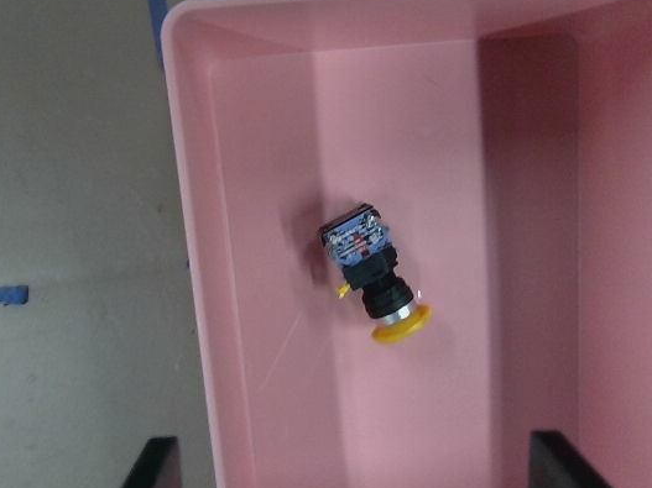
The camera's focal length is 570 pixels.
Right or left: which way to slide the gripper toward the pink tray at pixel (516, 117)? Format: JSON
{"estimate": "right"}
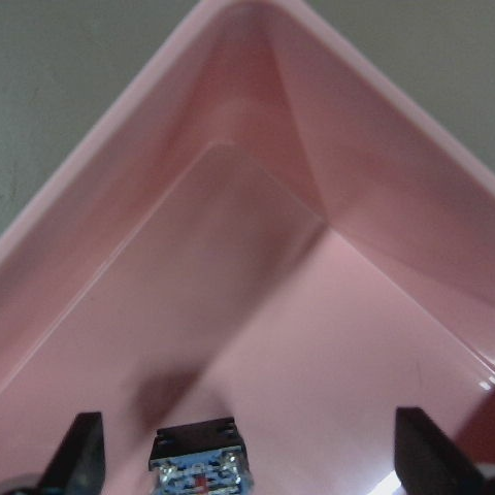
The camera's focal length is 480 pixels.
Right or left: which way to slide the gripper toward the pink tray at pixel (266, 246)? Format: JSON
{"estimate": "right"}
